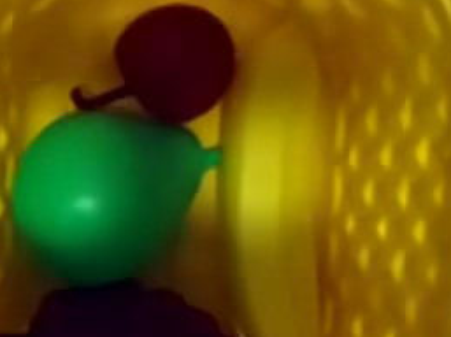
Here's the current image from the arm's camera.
### A person facing toward the camera: which side of the green toy pear is the small red fruit seen at x=176, y=60 on for them, right or left?
left

### Which half of a mirrored copy of this photo contains the green toy pear, right or left?
right

### Viewing this photo on a small screen that starts at the top and scrolls down, which of the green toy pear or the small red fruit seen at x=176, y=60 comes into view first?
the small red fruit

